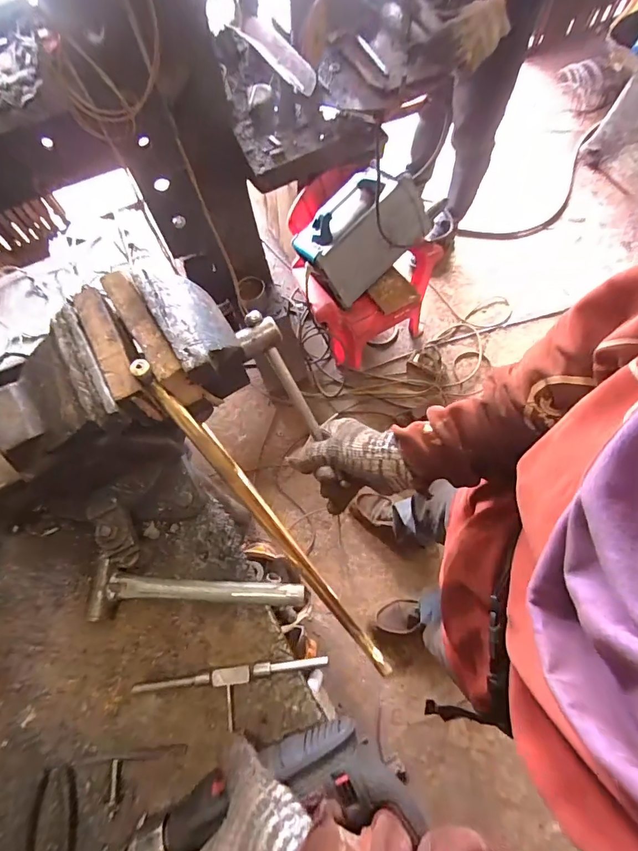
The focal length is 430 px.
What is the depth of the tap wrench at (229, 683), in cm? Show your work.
Opposite edges: (131, 692), (328, 664)
Real size parallel to the image plane ≈ 21.3 cm
Size in the image = √((328 − 131)² + (692 − 664)²) = 199 px
Depth = focal length × real size ÷ size in the image = 430 × 21.3 ÷ 199 = 46.0 cm
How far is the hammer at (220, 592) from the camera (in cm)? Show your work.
Opposite edges: (88, 602), (305, 587)
Real size parallel to the image plane ≈ 24.8 cm
Size in the image = √((305 − 88)² + (602 − 587)²) = 218 px
Depth = focal length × real size ÷ size in the image = 430 × 24.8 ÷ 218 = 48.9 cm
